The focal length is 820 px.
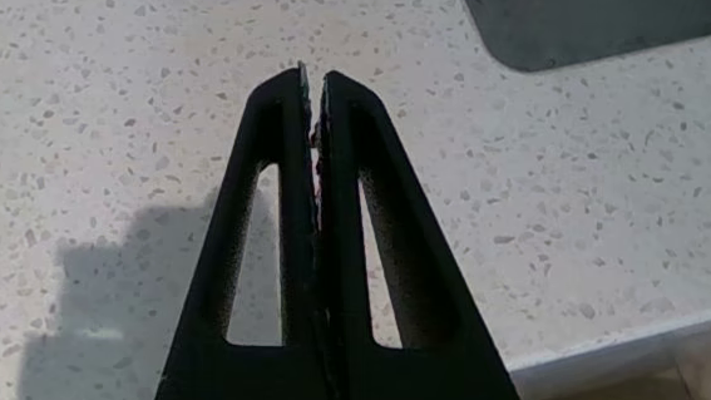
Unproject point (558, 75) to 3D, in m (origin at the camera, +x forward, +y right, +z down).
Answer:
(0.325, 0.076, -0.048)

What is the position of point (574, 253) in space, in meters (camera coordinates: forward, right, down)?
(0.299, 0.074, 0.018)

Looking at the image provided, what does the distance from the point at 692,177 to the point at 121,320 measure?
0.209 metres

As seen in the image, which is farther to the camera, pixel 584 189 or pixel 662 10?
pixel 662 10

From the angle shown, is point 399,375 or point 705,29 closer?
point 399,375

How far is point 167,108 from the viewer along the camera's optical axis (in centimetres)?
29.1

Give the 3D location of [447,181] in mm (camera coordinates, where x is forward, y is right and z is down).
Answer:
(299, 31, -7)

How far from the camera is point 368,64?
0.311 meters

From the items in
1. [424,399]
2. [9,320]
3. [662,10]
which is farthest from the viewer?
[662,10]

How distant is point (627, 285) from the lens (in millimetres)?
299

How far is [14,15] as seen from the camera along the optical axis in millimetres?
294

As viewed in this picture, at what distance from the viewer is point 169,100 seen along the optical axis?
29.2cm

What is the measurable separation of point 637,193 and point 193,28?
0.564 feet

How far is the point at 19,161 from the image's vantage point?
0.900ft

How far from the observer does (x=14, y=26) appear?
29.2 centimetres

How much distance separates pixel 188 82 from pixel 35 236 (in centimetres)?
7.9

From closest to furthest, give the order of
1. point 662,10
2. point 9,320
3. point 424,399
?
point 424,399 < point 9,320 < point 662,10

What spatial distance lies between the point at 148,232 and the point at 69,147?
0.043m

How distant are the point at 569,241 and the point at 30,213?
18.6cm

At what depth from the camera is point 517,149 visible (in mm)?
309

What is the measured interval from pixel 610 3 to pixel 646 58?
1.081 ft

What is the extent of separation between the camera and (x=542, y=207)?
0.302 meters

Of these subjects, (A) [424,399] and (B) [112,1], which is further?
(B) [112,1]
